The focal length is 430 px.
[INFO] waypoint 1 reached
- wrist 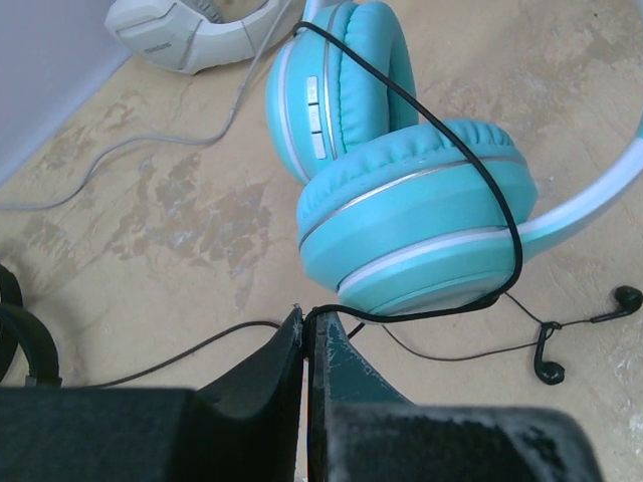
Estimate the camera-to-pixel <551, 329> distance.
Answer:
11.4 in.
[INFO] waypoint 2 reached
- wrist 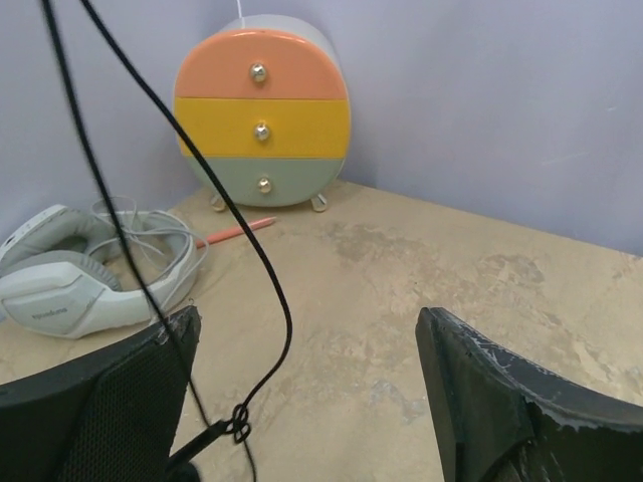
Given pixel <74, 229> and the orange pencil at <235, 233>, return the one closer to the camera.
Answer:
Pixel <74, 229>.
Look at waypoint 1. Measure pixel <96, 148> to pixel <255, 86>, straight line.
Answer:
7.6 in.
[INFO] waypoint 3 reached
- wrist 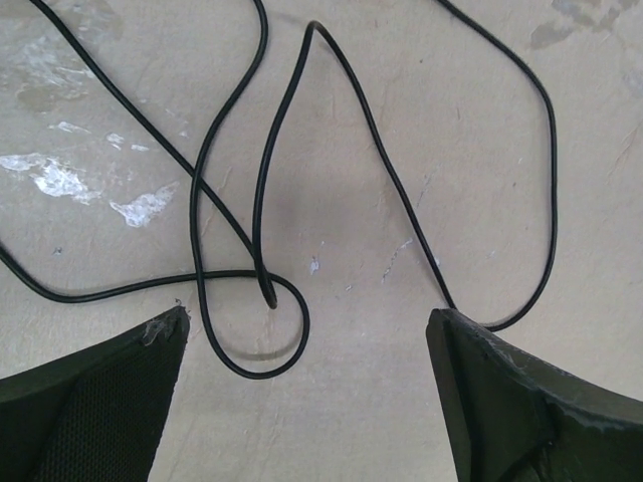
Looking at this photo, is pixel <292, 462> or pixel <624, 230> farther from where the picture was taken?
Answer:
Pixel <624, 230>.
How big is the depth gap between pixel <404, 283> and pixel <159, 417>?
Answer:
4.4 in.
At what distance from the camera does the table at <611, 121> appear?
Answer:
10.5 in.
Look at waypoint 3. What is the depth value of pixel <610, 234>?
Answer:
10.9 in.
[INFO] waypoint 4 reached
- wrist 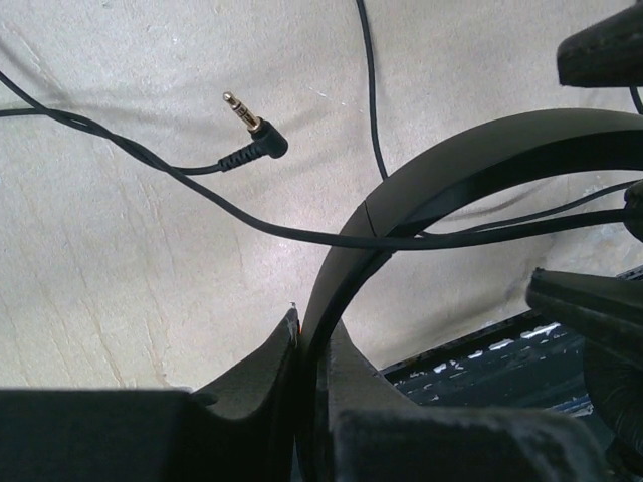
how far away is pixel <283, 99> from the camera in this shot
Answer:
7.1 in.
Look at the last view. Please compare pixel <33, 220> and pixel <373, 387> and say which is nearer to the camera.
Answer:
Pixel <373, 387>.
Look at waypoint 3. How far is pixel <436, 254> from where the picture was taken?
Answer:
9.6 in.
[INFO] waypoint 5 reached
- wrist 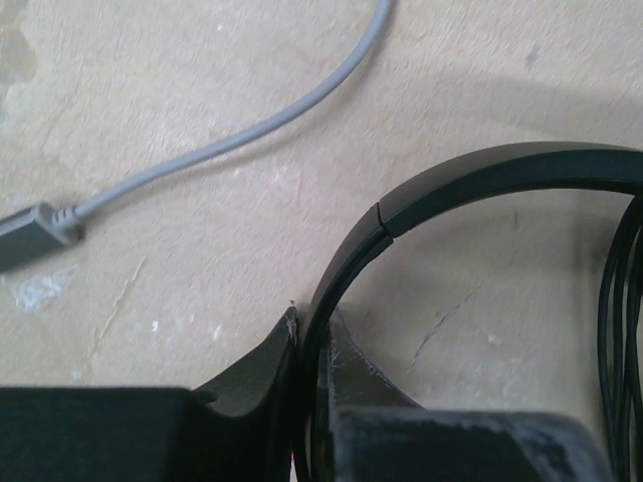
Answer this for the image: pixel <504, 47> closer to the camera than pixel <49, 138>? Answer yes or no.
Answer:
Yes.
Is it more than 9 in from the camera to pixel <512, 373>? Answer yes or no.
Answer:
No.
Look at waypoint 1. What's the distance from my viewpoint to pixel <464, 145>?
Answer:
5.1 in.
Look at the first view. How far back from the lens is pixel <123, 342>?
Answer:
15.3 in.
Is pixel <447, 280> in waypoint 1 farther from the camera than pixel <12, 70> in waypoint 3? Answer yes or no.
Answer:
No.
